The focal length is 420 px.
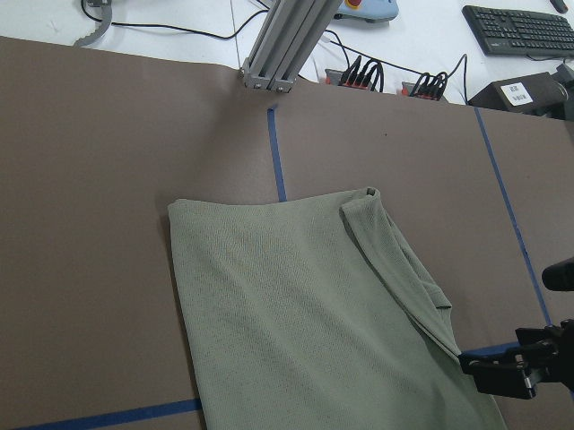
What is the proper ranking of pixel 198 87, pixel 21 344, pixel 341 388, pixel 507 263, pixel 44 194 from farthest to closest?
pixel 507 263
pixel 198 87
pixel 341 388
pixel 44 194
pixel 21 344

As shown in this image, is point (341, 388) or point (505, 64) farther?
point (505, 64)

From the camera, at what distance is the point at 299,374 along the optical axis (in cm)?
43.5

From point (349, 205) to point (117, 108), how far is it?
0.303m

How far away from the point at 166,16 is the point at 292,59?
0.298 m

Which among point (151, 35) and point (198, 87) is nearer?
point (198, 87)

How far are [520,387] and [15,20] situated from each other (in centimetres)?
77.2

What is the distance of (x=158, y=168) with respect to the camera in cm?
46.6

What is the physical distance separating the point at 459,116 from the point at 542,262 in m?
0.272

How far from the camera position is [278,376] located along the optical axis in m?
0.427

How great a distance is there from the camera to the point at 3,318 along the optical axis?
35.9 cm

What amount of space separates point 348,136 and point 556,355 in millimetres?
360

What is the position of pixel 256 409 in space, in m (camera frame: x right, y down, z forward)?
(-0.031, 0.187, 0.406)

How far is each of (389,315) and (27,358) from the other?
37.8cm

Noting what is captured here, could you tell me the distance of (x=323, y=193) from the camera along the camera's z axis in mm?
542

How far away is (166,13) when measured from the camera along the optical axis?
0.688 meters

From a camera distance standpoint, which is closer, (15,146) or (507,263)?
(15,146)

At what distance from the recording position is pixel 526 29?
108.5cm

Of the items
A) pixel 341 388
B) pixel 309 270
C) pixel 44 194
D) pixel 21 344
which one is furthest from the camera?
pixel 309 270

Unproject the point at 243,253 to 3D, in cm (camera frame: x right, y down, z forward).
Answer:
(-4.9, 4.1, 46.6)

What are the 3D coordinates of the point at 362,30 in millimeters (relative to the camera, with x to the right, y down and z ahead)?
(156, -387, 863)

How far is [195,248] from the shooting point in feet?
1.465

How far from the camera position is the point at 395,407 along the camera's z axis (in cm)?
46.3
